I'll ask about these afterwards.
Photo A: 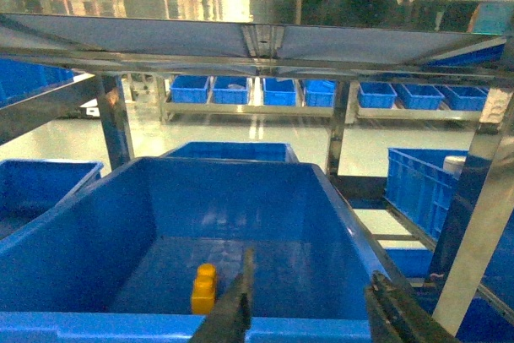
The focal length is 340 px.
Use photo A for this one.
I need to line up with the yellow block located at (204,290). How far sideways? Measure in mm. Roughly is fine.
107 millimeters left.
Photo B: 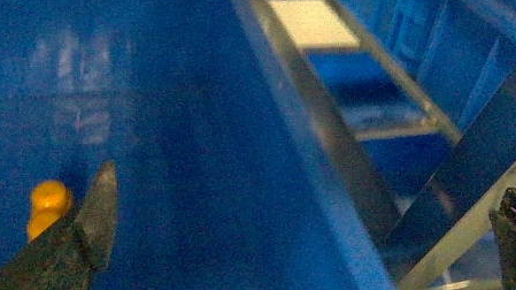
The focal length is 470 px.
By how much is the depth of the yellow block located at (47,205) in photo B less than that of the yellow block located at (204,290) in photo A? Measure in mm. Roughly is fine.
90 millimeters.
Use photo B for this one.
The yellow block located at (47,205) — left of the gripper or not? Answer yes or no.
Yes.
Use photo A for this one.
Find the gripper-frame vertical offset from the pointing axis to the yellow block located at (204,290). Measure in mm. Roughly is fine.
263 millimeters down.
